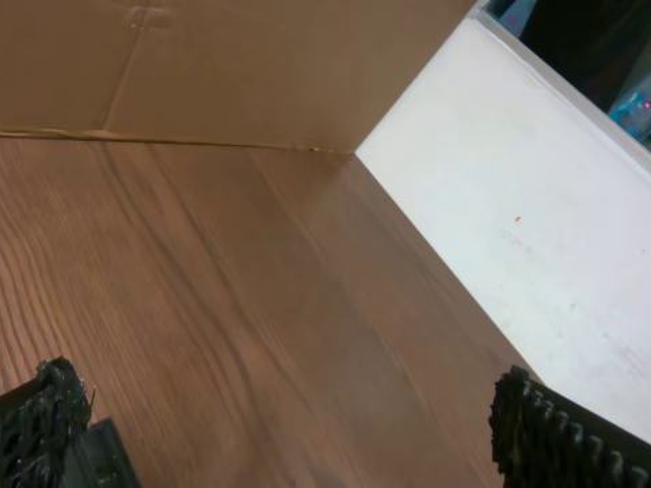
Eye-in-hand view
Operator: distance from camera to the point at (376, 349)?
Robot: It's 0.620m away.
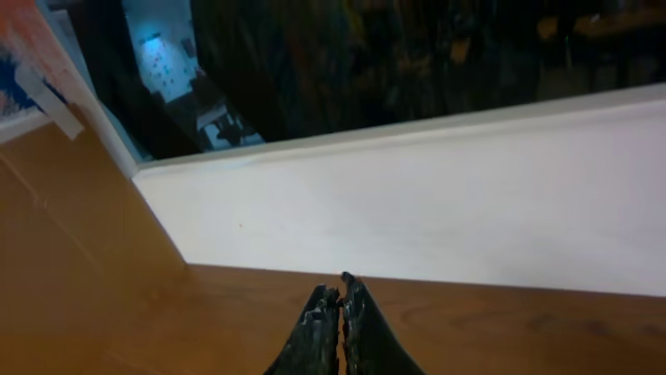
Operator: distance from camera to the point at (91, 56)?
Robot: It's 0.934m away.
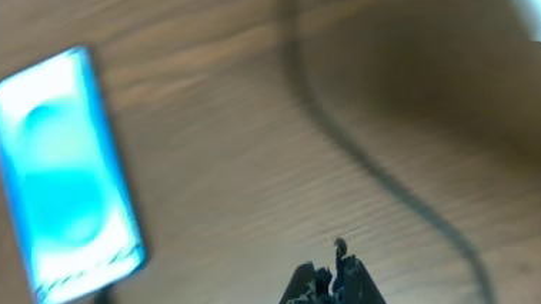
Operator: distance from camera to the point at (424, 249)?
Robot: It's 0.262m away.
